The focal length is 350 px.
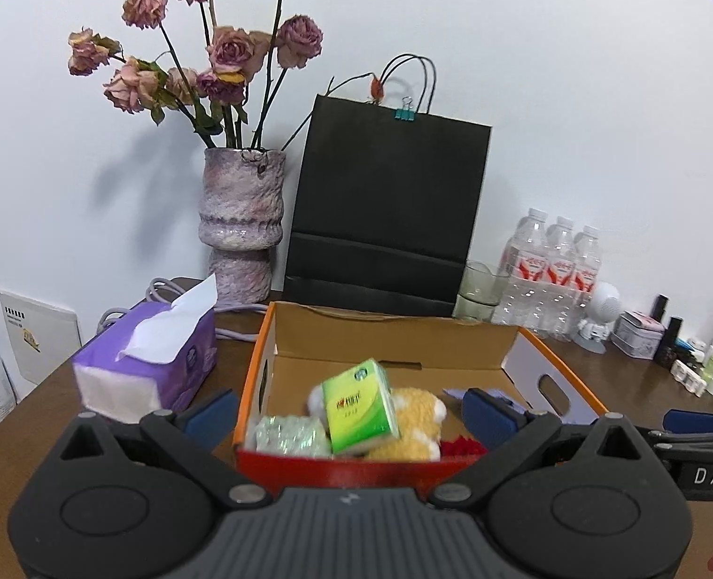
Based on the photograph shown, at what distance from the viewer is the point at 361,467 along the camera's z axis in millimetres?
191

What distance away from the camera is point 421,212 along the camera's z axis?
1.540 ft

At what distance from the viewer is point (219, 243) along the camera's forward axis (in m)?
0.474

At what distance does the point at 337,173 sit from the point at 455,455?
1.215 feet

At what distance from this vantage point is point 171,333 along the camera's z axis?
0.261 meters

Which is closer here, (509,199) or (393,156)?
(393,156)

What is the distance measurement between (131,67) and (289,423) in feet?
1.402

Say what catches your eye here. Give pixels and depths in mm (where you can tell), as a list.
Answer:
- yellow plush toy [417,429]: 248 mm
- open cardboard box [400,337]: 419 mm
- green tissue pack [360,405]: 247 mm
- purple tissue box [151,361]: 232 mm
- clear wrapped pack [290,436]

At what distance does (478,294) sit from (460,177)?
0.206m

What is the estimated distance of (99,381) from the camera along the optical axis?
23.2cm

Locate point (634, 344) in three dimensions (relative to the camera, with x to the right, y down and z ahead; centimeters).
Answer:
(58.8, 10.8, 56.4)

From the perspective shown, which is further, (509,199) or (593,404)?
(509,199)

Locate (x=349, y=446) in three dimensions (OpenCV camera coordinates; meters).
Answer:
(-0.005, 0.109, 0.228)

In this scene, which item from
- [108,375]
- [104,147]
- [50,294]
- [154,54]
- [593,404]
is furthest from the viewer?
[50,294]

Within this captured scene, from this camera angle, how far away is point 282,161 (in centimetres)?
48.6

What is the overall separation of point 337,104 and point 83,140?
57.0cm

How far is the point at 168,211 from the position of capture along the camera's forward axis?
0.589m

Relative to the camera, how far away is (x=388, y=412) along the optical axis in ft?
0.777
